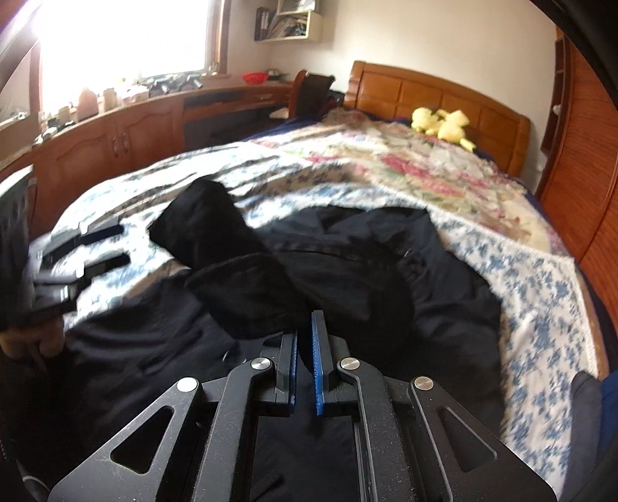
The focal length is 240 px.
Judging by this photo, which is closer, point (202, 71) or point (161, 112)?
point (161, 112)

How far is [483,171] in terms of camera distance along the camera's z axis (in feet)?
3.333

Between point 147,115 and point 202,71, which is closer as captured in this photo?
point 147,115

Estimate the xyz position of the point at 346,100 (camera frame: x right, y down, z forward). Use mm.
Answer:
(350, -1249, 1588)

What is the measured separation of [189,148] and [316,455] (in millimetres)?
1548

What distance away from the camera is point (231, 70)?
1479mm

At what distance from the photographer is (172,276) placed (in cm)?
28.7

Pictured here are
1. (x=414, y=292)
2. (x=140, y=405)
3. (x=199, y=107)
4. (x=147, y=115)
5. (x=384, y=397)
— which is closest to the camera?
(x=384, y=397)

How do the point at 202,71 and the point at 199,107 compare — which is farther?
the point at 202,71

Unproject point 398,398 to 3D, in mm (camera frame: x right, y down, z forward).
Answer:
(32, 48, 65)

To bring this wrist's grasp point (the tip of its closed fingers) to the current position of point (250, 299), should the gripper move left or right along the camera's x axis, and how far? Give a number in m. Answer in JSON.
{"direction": "left", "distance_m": 0.028}

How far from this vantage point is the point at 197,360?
0.216 metres

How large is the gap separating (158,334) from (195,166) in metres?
0.605

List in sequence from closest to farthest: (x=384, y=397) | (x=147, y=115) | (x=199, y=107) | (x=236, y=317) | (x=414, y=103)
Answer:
1. (x=384, y=397)
2. (x=236, y=317)
3. (x=147, y=115)
4. (x=199, y=107)
5. (x=414, y=103)

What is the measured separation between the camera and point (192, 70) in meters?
1.299

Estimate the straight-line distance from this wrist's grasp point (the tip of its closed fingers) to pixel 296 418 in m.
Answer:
0.126

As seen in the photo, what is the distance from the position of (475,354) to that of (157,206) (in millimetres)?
664

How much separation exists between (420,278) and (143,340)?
0.401 meters

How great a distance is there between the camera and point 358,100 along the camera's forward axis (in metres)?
1.544

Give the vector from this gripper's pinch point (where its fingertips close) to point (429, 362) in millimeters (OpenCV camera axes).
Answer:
(146, 87, 99)

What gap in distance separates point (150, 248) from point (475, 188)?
116.0 cm

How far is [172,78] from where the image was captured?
100.8 cm

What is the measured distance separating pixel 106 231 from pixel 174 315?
0.129m

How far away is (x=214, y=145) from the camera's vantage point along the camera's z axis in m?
1.272

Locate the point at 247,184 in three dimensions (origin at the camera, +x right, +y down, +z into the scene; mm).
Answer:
(-133, -173, 542)

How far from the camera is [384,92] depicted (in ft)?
4.654

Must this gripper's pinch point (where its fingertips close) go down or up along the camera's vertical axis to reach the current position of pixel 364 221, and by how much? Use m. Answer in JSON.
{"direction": "up", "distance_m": 0.102}
